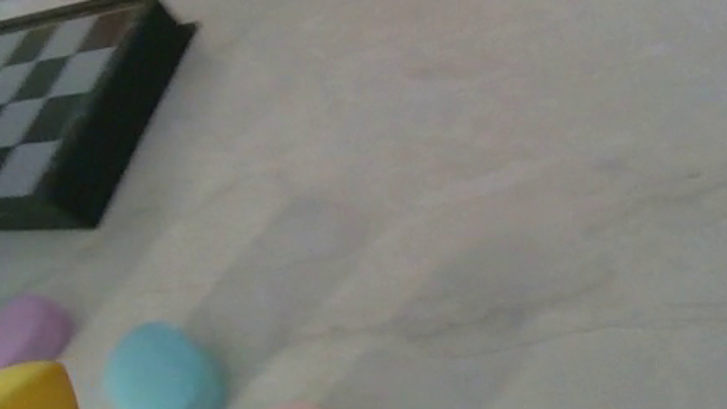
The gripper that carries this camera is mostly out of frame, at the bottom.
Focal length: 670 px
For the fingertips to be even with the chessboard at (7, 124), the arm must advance thirty-four centimetres.
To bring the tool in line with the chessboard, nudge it left.
